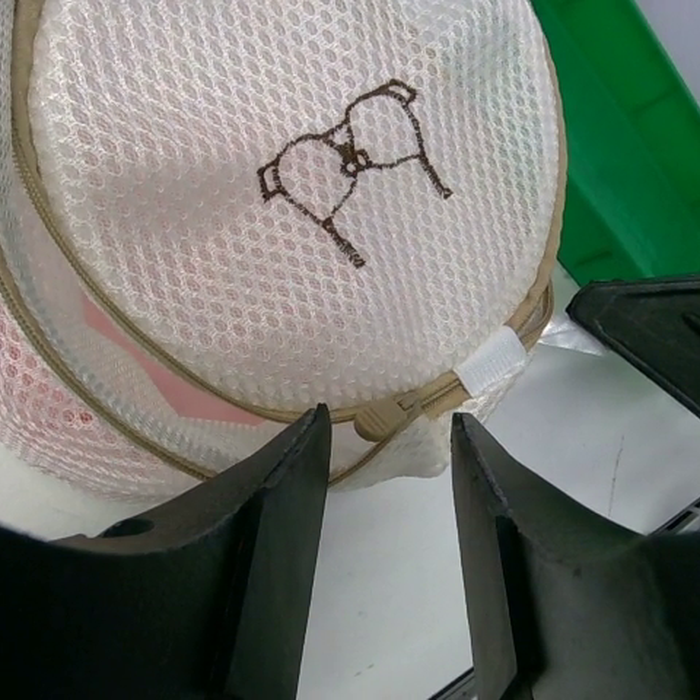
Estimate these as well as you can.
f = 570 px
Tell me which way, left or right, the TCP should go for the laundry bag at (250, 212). Left
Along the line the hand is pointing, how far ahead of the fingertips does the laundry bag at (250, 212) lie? Approximately 4.3 cm
